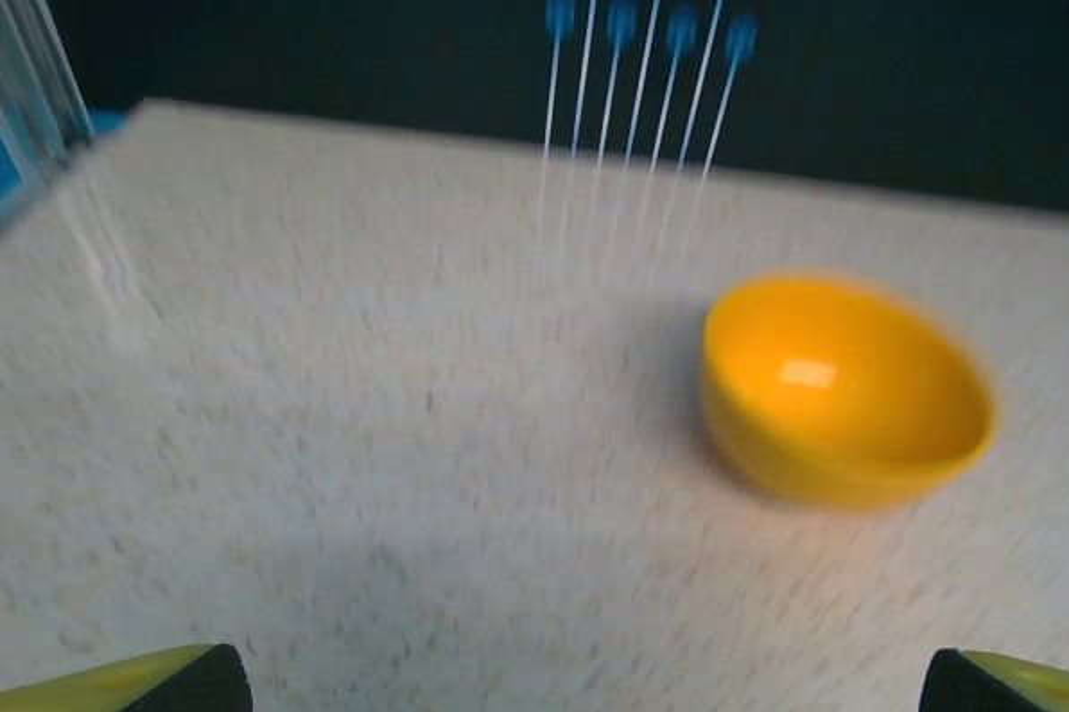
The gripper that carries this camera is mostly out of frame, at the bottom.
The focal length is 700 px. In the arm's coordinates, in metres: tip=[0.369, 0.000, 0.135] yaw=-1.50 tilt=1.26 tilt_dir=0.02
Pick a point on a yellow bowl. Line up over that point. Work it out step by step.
Yellow bowl: pixel (843, 384)
Spot straight below the gripper: below the image
Offset right in the image ≈ 0.130 m
Offset up in the image ≈ 0.191 m
Image right, in the arm's axes = (cos(yaw), sin(yaw)) = (cos(-1.50), sin(-1.50)) = (0.071, -0.997)
Image up, in the arm's axes = (-sin(yaw), cos(yaw)) = (0.997, 0.071)
Move = offset right × image right + offset up × image up = 0.130 × (0.071, -0.997) + 0.191 × (0.997, 0.071) = (0.200, -0.116) m
Target = tip + move = (0.369, 0.000) + (0.200, -0.116) = (0.569, -0.116) m
Distance to move = √(0.200² + (-0.116)²) = 0.231 m
Already lined up (within 0.02 m)? 0.231 ≥ 0.02, so no
